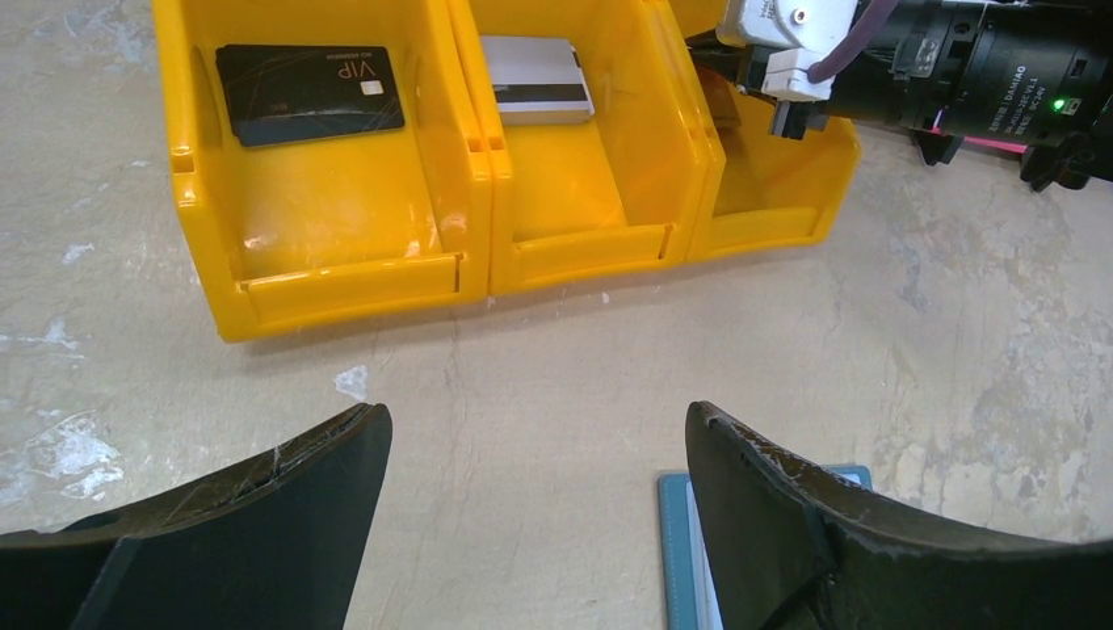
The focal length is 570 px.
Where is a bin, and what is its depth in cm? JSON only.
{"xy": [337, 223], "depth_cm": 29.4}
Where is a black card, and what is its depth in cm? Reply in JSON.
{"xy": [307, 92], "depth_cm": 30.4}
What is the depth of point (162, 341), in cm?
25.3
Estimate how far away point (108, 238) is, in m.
0.26
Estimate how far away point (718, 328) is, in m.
0.37
